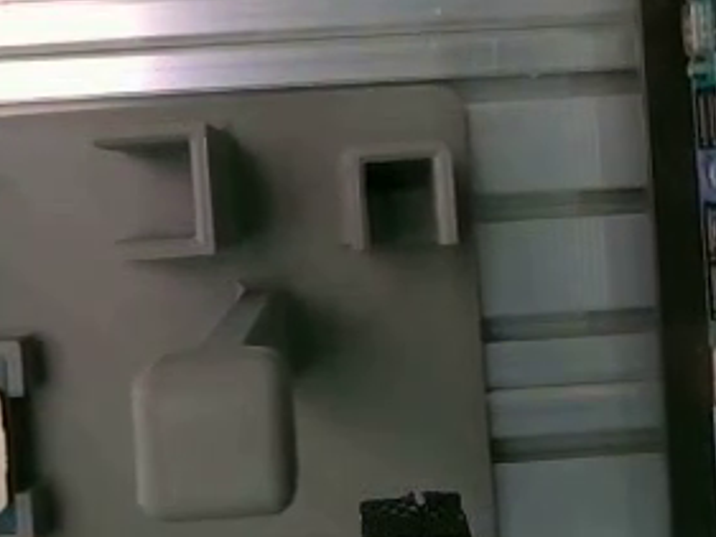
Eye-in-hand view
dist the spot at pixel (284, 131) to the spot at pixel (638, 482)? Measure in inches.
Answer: Around 6.4in.
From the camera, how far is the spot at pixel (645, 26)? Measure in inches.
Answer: Around 12.3in.
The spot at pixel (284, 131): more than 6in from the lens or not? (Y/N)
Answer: Y.
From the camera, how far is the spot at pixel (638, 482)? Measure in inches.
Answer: Around 13.5in.
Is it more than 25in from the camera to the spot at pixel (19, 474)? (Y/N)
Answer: N.
